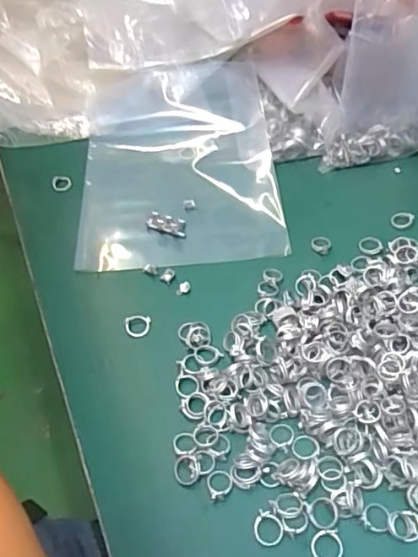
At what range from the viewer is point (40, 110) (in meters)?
0.722

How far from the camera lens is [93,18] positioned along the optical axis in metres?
0.742

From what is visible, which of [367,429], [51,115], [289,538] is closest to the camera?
[289,538]

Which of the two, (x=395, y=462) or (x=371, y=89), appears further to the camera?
(x=371, y=89)

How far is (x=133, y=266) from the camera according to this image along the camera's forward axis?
1.903ft

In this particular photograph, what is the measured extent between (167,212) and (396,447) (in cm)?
34.0

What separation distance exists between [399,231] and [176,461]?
33.0cm

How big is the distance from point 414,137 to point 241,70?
0.240m

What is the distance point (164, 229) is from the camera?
602mm

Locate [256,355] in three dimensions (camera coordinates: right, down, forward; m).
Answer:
(0.041, 0.068, 0.486)

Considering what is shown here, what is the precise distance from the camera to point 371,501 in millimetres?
406

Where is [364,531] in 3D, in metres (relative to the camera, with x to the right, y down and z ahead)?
(0.111, 0.181, 0.396)

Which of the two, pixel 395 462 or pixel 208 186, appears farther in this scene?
pixel 208 186

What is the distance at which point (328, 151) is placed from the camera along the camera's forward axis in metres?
0.655

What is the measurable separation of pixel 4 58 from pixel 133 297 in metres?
0.469

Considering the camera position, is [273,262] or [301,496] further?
[273,262]

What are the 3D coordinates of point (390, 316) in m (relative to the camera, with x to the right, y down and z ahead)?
(0.156, 0.032, 0.479)

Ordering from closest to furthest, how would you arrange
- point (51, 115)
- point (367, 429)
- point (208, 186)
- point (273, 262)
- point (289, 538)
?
point (289, 538)
point (367, 429)
point (273, 262)
point (208, 186)
point (51, 115)

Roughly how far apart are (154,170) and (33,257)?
179 mm

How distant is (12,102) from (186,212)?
302 millimetres

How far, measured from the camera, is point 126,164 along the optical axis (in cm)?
67.8

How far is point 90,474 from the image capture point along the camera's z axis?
43.4 cm

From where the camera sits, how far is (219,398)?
45.8 cm
